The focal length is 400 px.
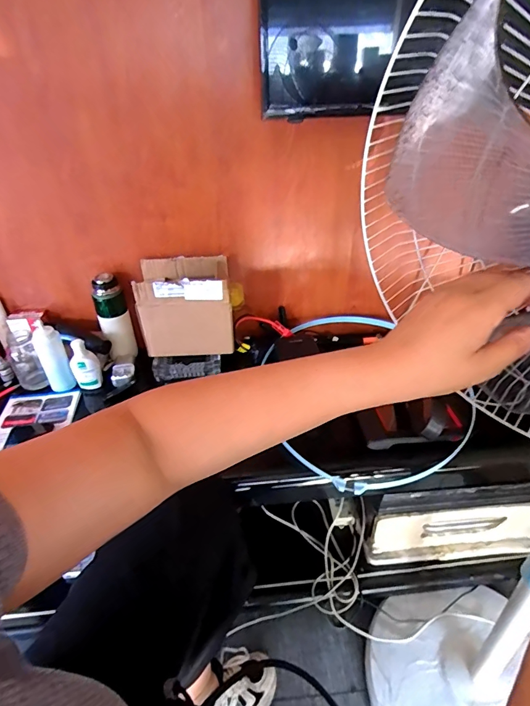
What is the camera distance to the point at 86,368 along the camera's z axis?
2.764 feet

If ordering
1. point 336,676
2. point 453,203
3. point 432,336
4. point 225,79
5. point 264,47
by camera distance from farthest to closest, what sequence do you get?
point 336,676, point 225,79, point 264,47, point 453,203, point 432,336

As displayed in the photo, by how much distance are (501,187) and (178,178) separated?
623 mm

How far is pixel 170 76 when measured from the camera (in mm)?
668

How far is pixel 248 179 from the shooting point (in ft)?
2.586

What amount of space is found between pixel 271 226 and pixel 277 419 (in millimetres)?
628

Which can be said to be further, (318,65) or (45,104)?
(45,104)

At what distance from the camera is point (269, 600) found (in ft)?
2.777

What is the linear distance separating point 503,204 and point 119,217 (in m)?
0.724

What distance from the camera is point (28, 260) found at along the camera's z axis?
0.874 meters

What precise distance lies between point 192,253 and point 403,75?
2.163 feet

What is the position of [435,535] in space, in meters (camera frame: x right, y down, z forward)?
(0.373, 0.399, 0.866)

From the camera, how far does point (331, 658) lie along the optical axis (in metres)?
0.802

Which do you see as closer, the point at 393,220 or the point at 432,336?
the point at 432,336

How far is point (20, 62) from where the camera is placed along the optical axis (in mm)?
632

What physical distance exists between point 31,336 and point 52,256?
0.181m

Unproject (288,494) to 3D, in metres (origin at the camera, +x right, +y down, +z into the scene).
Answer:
(0.043, 0.259, 0.727)

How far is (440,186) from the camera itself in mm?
325

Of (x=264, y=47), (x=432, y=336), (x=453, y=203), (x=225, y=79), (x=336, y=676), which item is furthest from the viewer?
(x=336, y=676)

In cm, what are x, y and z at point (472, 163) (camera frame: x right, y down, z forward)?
(16.1, -14.8, 30.7)

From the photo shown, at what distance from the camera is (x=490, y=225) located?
0.334 metres

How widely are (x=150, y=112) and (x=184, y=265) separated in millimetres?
287
